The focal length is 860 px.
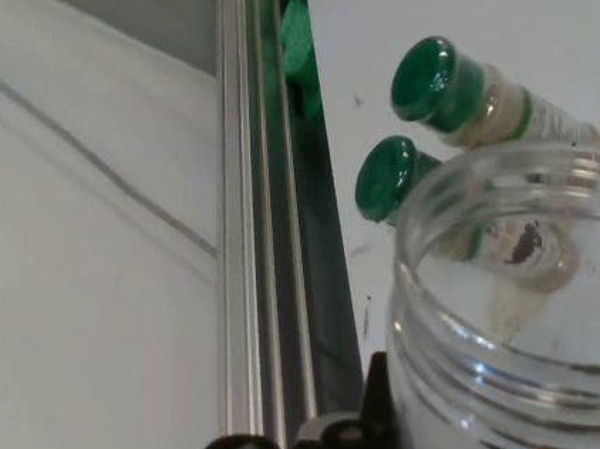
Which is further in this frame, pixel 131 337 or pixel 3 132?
pixel 3 132

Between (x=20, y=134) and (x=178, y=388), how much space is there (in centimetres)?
27.5

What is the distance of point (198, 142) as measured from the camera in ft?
3.024

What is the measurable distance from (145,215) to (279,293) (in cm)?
17.6

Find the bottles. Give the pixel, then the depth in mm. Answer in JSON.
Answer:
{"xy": [454, 114], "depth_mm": 350}

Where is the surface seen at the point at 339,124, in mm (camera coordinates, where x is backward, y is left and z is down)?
(-643, -29, -75)

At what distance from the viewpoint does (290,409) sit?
2.061 feet

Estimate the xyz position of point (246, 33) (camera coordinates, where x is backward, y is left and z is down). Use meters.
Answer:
(-0.972, 0.059, -0.213)

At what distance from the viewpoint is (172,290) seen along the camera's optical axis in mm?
768

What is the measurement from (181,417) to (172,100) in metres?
0.390

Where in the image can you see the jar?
[575, 343]

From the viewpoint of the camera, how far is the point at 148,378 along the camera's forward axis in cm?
69.1

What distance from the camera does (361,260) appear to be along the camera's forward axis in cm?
54.8

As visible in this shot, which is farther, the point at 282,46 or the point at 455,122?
the point at 282,46

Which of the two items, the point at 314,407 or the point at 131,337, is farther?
the point at 131,337

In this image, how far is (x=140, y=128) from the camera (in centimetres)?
88.4

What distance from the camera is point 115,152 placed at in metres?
0.842

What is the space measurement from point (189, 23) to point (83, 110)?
253 mm

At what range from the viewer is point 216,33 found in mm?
1033
